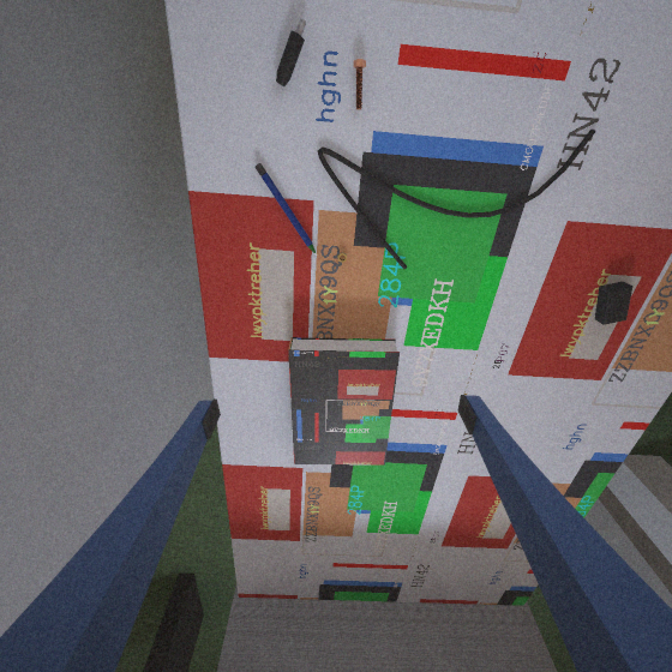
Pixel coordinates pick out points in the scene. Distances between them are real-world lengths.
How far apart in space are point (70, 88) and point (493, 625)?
1.25 metres

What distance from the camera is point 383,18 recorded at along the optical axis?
0.28 meters

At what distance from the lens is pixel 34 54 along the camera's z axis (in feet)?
1.47

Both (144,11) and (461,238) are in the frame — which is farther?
(144,11)

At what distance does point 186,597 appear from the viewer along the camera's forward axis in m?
2.23

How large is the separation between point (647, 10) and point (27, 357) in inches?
30.18

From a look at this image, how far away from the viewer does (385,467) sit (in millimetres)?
537

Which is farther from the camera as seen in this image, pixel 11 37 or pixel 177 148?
pixel 177 148

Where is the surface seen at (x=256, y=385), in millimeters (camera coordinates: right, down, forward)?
(-108, 68, 458)

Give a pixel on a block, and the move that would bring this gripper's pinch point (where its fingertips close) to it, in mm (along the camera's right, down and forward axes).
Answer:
[613, 303], offset (314, -67, 235)

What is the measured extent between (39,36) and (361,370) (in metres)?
0.62

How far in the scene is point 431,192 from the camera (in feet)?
1.13

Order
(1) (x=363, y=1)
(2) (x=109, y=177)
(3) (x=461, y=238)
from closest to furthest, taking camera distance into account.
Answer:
(1) (x=363, y=1) < (3) (x=461, y=238) < (2) (x=109, y=177)

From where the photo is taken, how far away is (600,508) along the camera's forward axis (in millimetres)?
1341

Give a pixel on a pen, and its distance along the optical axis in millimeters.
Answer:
(285, 207), 342 millimeters

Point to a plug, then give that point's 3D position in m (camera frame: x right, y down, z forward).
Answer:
[291, 54], at (-0.037, -0.233, 0.280)

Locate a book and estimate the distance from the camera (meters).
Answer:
[341, 399], 0.430 meters

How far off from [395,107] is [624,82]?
0.20 metres

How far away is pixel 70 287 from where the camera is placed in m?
0.54

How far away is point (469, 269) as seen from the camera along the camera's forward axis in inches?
15.05

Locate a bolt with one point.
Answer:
[359, 67]

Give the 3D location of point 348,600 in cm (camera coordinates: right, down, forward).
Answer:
(2.8, 57.9, 73.9)
